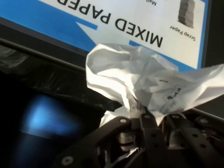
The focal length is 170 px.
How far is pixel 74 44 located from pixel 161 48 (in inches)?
4.64

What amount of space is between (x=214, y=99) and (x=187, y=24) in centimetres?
12.0

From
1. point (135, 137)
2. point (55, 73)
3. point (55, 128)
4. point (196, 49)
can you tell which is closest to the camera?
point (135, 137)

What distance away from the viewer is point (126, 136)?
11.8 centimetres

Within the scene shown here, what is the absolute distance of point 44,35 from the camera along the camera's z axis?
0.647 feet

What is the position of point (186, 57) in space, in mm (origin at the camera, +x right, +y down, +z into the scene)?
(110, -39, 246)

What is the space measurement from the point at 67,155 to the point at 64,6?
183 mm

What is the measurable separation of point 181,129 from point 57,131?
605 millimetres

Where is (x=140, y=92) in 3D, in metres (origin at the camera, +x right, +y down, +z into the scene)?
(0.025, 0.007, 0.145)

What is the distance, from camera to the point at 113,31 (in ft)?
0.730

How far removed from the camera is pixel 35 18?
199 mm

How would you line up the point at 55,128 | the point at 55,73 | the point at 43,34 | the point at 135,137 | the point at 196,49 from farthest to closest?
the point at 55,128
the point at 55,73
the point at 196,49
the point at 43,34
the point at 135,137

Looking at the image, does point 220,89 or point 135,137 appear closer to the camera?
point 135,137

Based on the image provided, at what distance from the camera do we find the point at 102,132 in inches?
4.18

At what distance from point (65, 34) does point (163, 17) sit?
145 millimetres

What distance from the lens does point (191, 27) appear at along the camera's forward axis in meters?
0.262

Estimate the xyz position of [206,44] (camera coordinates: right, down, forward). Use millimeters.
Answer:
(148, -62, 262)

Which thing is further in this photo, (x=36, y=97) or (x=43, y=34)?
(x=36, y=97)

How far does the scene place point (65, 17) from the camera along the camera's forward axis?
209 millimetres

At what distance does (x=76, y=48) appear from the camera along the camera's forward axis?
0.669ft

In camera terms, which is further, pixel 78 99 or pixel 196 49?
pixel 78 99

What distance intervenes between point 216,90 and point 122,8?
16.5 cm

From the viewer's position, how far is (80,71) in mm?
206
